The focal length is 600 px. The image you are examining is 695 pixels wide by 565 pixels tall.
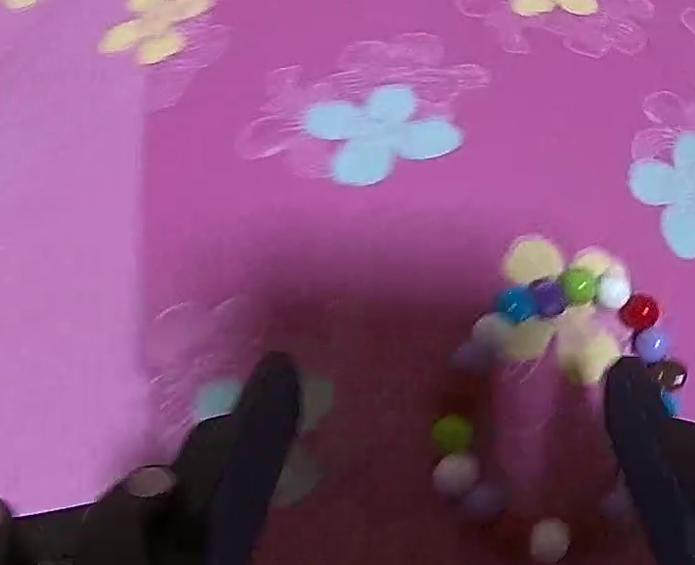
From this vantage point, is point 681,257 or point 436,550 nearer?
point 436,550

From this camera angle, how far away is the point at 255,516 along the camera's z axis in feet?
0.26

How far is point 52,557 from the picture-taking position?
0.07 meters

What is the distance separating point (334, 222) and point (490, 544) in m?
0.09

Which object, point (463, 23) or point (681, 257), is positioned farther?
point (463, 23)

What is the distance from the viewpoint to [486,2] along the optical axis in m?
0.19

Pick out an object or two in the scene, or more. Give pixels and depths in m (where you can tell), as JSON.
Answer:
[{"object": "round multicoloured bead bracelet", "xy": [546, 416]}, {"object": "pink flowered bedspread", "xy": [361, 25], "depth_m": 0.190}]

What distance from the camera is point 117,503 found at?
0.07 meters

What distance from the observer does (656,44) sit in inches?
7.28

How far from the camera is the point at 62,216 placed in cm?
16.8

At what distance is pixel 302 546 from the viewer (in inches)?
5.23

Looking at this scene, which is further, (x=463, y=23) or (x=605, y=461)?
(x=463, y=23)

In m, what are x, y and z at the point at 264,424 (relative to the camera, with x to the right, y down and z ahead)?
(-0.013, 0.022, 0.090)

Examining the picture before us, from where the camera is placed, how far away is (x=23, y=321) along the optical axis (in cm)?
15.6

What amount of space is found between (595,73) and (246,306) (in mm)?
134

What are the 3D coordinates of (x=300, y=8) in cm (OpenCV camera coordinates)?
(-1.9, -9.4, 19.4)

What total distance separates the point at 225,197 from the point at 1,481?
0.10 meters
